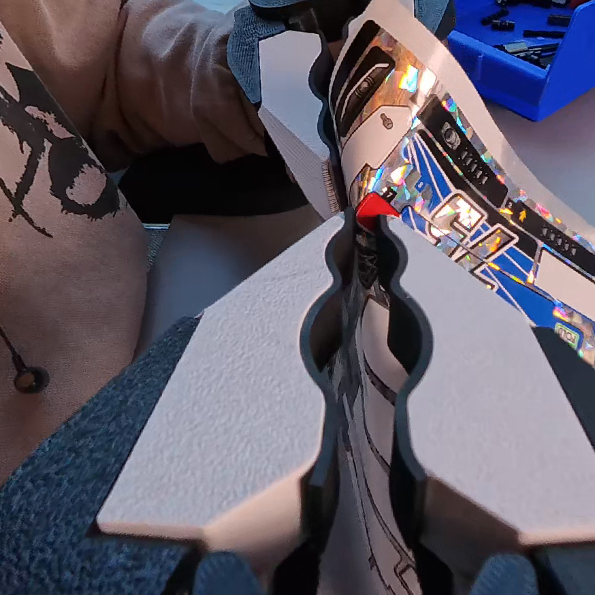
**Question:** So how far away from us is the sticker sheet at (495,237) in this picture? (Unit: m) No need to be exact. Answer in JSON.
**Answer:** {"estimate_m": 0.15}

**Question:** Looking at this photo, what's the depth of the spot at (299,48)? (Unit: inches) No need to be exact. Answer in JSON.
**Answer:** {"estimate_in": 8}

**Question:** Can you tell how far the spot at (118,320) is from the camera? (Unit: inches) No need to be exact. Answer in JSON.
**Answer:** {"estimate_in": 13}

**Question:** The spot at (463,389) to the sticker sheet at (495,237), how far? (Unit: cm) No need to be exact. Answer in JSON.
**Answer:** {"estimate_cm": 9}

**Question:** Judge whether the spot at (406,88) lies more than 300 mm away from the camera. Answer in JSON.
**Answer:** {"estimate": false}

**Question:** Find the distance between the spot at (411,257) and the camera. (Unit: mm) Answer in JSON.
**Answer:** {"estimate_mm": 111}

